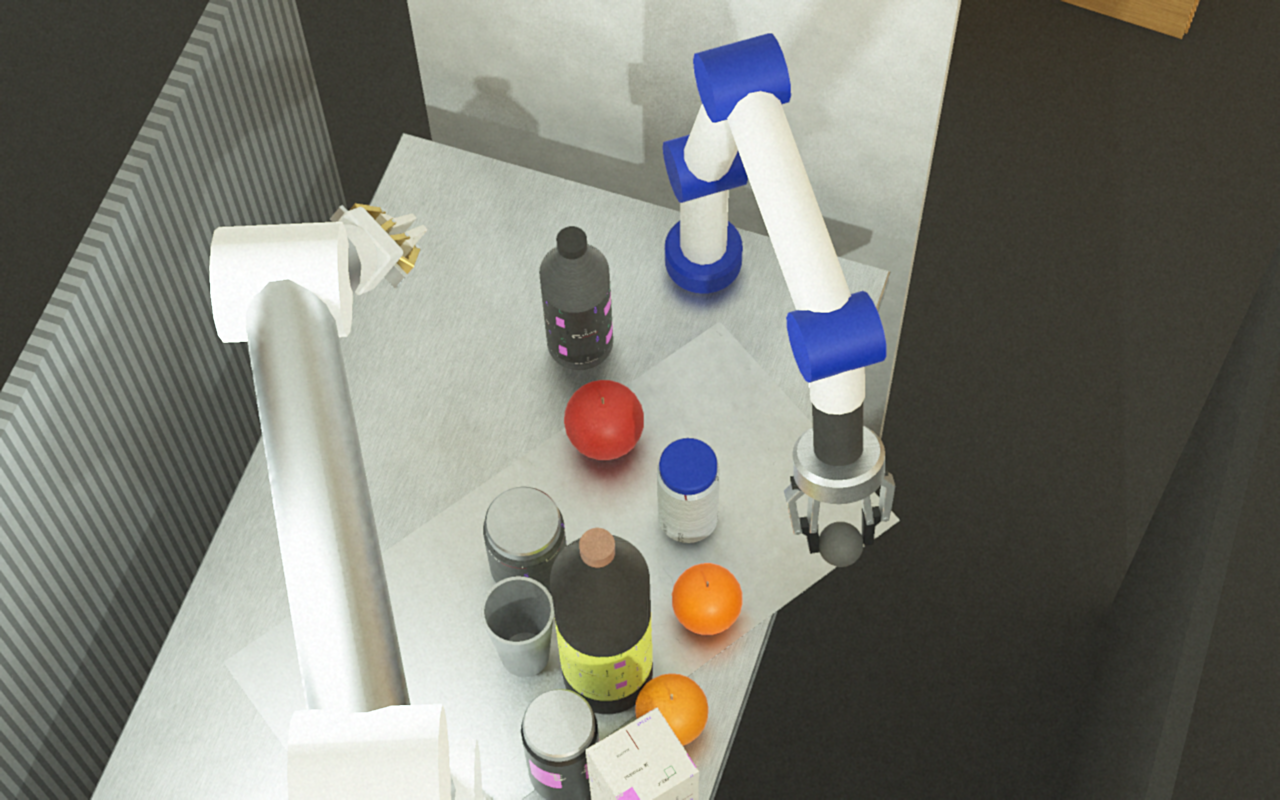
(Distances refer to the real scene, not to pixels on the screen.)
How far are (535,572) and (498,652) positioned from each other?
8.5 centimetres

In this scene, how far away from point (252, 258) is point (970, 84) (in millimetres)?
1658

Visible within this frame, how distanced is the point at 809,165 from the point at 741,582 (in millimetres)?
477

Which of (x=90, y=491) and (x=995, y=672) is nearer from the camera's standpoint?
(x=90, y=491)

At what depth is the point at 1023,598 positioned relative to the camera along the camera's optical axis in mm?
2911

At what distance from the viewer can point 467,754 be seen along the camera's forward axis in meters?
1.916

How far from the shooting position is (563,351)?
89.69 inches

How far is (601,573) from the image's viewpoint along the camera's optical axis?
74.54 inches

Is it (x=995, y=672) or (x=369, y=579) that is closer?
(x=369, y=579)

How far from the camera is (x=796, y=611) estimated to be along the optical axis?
290.8 centimetres

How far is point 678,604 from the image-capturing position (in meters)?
2.133

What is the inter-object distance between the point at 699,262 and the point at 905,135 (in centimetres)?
25.0

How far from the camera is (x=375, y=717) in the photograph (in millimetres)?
1604

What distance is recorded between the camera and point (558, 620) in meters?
1.976

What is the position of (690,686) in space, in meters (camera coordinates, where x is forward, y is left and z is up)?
(2.085, -0.047, -0.269)

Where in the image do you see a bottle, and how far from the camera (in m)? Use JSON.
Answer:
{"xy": [603, 620], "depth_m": 1.923}

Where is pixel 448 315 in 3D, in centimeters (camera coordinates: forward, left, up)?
(234.0, 20.2, 8.9)

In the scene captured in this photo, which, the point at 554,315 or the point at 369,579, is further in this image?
the point at 554,315
